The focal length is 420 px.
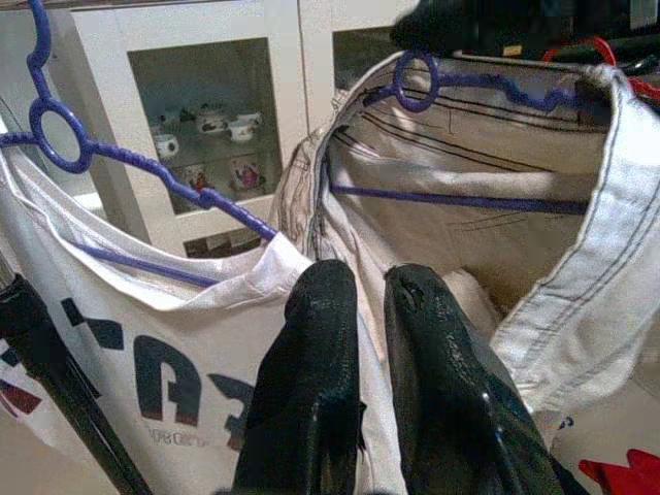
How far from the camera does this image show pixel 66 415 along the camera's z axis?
1.108ft

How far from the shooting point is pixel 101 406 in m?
0.365

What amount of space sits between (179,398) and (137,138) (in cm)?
57.8

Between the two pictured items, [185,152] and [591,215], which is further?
[185,152]

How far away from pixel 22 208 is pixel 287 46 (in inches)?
24.73

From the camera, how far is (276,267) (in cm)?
22.3

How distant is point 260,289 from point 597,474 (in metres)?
0.965

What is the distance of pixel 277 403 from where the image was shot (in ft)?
0.204

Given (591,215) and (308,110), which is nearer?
(591,215)

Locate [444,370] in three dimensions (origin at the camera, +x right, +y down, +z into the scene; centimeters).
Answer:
(1.7, 1.8, 6.3)

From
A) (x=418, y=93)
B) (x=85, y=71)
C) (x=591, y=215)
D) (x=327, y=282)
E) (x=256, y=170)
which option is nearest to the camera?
(x=327, y=282)

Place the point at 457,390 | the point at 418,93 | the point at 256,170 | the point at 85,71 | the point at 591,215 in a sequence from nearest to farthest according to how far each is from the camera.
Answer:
the point at 457,390
the point at 591,215
the point at 418,93
the point at 85,71
the point at 256,170

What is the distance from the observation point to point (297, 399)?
2.38 inches

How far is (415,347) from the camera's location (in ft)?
0.228

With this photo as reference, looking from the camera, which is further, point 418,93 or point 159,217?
point 159,217

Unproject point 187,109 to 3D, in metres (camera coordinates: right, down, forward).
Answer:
(-0.298, -0.292, 0.851)

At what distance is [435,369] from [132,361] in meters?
0.325

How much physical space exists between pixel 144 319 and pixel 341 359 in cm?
26.7

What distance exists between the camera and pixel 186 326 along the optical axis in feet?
0.923

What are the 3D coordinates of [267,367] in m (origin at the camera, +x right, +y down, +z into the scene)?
(-0.011, 0.020, 0.071)

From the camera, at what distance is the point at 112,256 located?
0.926ft

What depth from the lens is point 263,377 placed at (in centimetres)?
6.9

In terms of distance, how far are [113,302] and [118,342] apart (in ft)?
0.140
